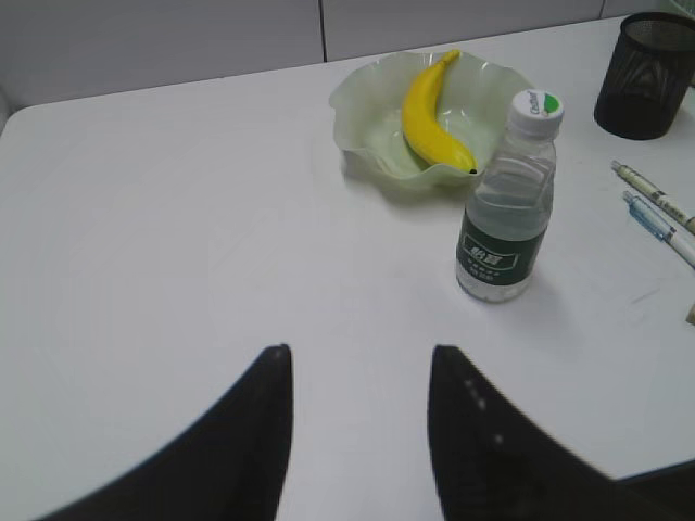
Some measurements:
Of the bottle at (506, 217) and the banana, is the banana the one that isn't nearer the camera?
Yes.

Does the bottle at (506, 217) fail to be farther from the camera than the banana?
Yes.

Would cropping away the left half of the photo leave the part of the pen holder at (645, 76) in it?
Yes.

